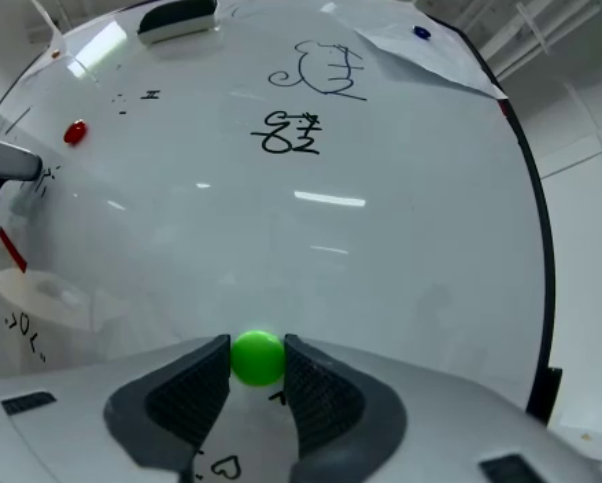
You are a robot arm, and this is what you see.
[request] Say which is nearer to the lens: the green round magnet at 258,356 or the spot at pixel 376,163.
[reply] The green round magnet at 258,356 is closer to the camera.
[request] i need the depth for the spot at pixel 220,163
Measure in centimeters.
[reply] Roughly 12.9 centimeters.
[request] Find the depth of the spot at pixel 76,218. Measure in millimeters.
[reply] I'd estimate 106 millimeters.
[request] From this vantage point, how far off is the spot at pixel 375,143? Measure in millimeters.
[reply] Maybe 147 millimeters.
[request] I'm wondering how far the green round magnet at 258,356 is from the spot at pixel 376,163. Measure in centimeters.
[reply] Looks like 14.5 centimeters.
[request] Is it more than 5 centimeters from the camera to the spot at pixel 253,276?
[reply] yep
